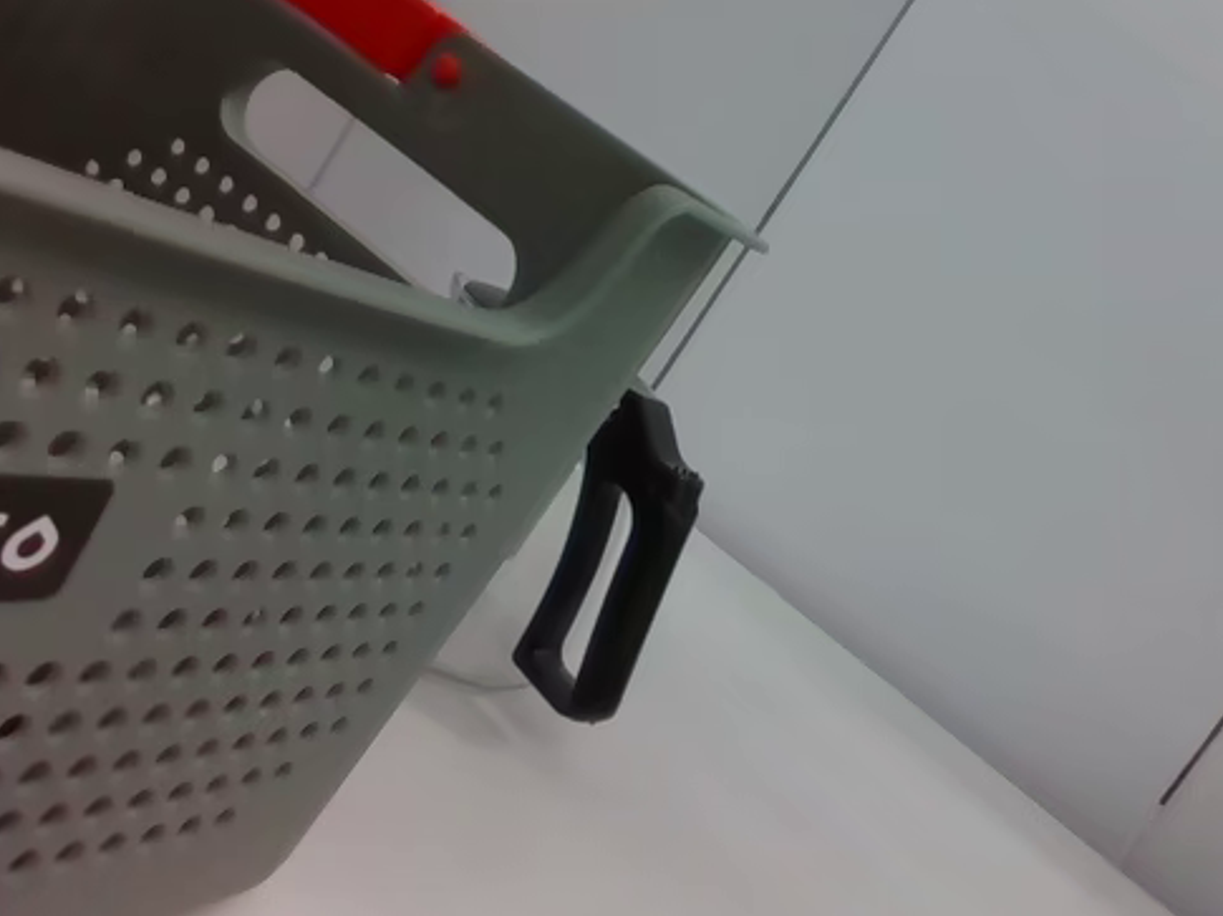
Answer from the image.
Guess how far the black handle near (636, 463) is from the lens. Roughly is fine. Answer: 0.51m from the camera.
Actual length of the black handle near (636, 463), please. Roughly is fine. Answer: 0.11m end to end.
